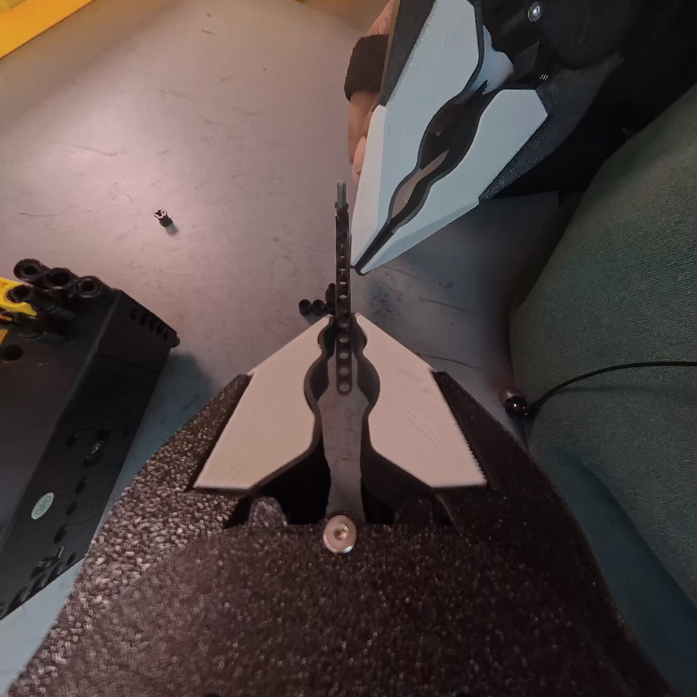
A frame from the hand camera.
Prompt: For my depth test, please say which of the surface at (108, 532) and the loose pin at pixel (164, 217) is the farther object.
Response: the loose pin at pixel (164, 217)

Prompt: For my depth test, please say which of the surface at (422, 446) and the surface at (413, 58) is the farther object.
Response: the surface at (413, 58)

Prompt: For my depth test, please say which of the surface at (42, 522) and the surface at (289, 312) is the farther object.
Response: the surface at (289, 312)

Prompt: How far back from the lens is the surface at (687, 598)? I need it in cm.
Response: 11.6 cm

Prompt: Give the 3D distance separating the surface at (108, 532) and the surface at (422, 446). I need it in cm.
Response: 6.7 cm

